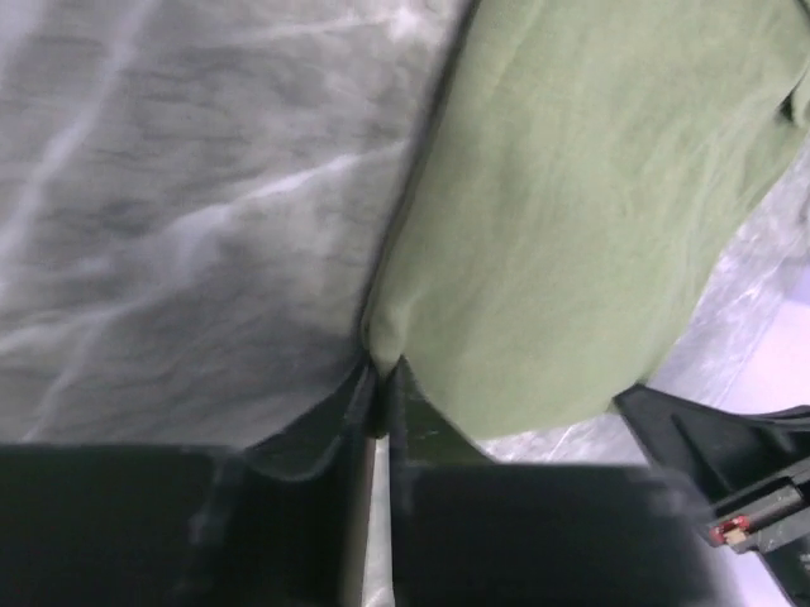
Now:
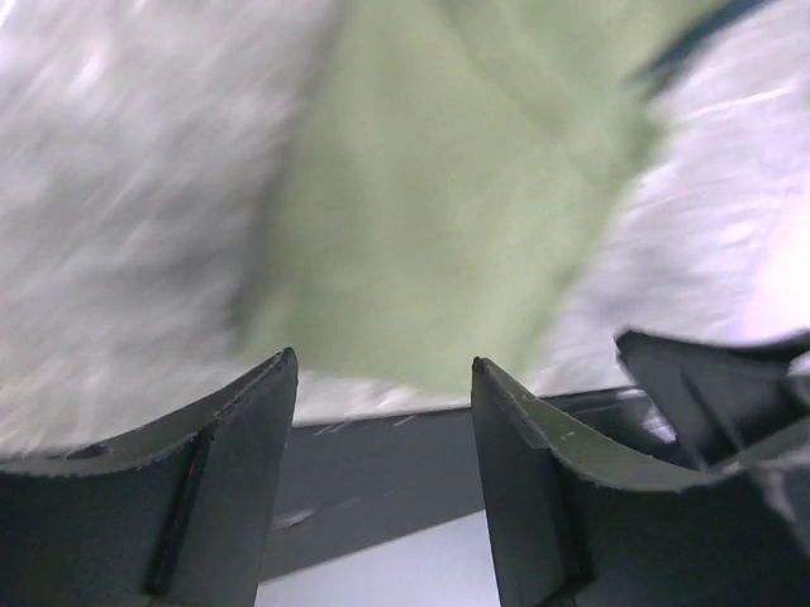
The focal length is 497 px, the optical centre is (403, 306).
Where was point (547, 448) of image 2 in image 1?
on the gripper
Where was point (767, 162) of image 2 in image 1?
[730, 344]
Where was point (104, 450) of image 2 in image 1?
on the gripper
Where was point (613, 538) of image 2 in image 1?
on the gripper
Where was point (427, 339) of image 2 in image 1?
out of view
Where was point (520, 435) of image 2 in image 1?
on the gripper
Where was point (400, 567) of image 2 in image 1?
out of view
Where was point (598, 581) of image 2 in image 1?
on the gripper
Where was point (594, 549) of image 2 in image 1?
on the gripper
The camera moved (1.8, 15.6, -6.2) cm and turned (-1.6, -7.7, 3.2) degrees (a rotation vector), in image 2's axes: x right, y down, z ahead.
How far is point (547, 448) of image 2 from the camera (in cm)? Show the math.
Match in image 1: it moves with the camera, so can't triangulate
Depth ≈ 8.1 cm
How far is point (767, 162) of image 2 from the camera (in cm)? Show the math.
Match in image 1: (730, 344)
Lens distortion: small
With the camera's turn undone = (730, 344) rotated by (1.6, 7.7, -3.2) degrees = (837, 311)
Shift in y = 311 - 162 = 149 px
Pixels from centre = 311 - 306 = 5 px
Depth = (focal length × move down - pixels from centre × move ahead) / shift = (497 × 15.6 - 5 × (-6.2)) / 149 = (7753.2 - (-31)) / 149 = 7784.2 / 149 = 52.2 cm
